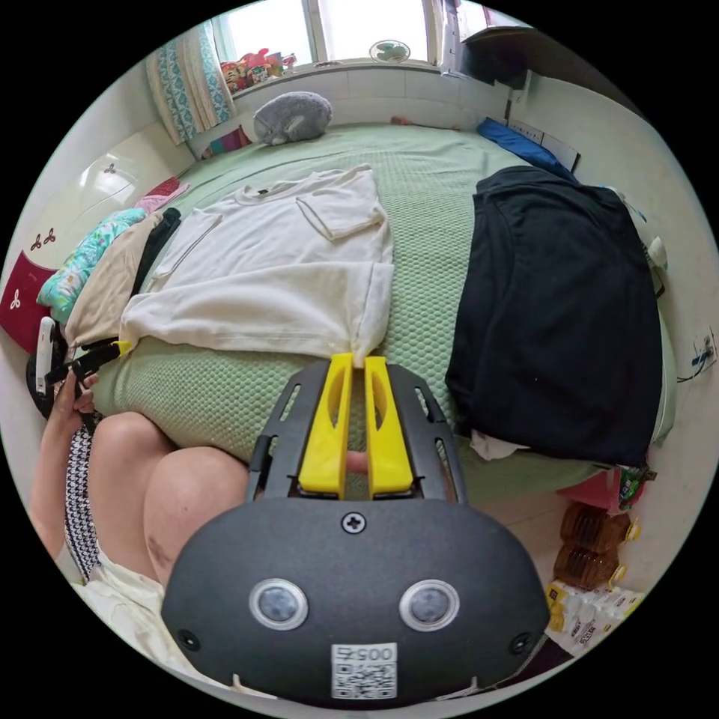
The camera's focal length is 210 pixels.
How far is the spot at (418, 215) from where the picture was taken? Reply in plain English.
Depth: 235 mm.
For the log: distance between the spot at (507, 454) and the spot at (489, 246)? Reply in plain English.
Somewhere around 201 mm.
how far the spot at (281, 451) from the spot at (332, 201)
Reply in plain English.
It's about 345 mm.
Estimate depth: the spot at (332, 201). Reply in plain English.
Estimated at 263 mm.
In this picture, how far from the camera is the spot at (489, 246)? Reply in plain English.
Looks like 176 mm.
